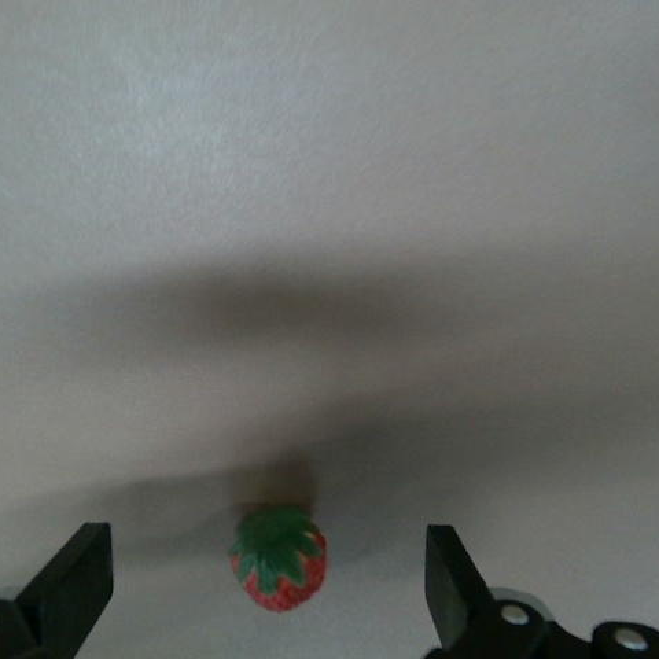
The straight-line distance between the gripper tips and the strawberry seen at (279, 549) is 0.2in.
